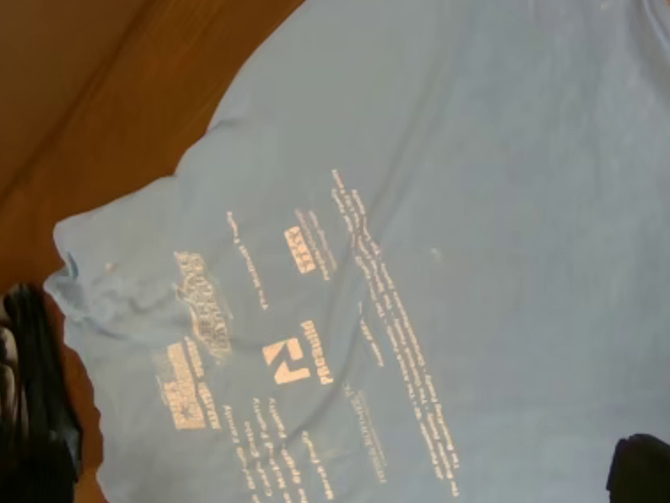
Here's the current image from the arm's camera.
Should the TCP slide left or right to align with the light blue T-shirt seen at (465, 270)? -> right
Would the light blue T-shirt seen at (465, 270) remain out ahead of the end effector after it moves 0.23 m forward? -> yes
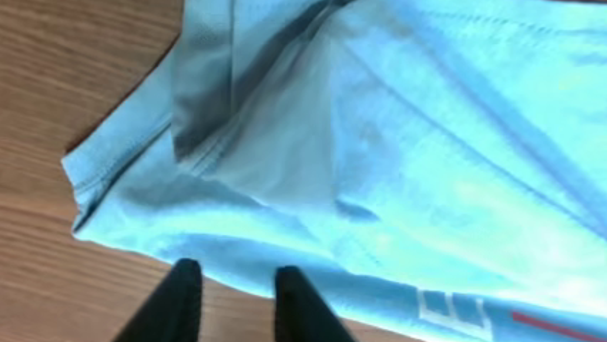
Should the TCP slide left or right to align with the light blue T-shirt seen at (402, 127)? -> right
Would the light blue T-shirt seen at (402, 127) remain out ahead of the end effector after it moves 0.11 m forward? -> no
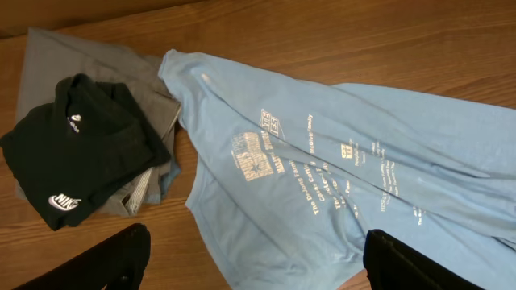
Should the TCP slide left or right to align with the light blue T-shirt seen at (341, 160)? -> right
Would the light blue T-shirt seen at (341, 160) remain out ahead of the end effector after it moves 0.2 m forward? -> yes
